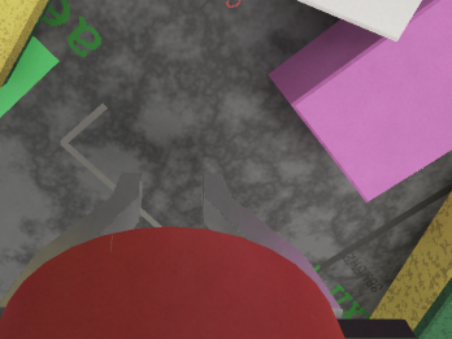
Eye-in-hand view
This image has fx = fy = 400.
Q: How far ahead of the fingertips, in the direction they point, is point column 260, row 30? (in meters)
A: 0.015 meters
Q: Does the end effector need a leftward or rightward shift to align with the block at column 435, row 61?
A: Right
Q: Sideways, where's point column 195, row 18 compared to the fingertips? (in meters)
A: Right 0.009 meters
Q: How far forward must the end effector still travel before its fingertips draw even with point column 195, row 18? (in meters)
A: 0.014 meters
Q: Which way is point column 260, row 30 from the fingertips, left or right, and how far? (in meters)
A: Right 0.034 meters
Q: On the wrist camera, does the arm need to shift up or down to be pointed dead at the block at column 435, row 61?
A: Up
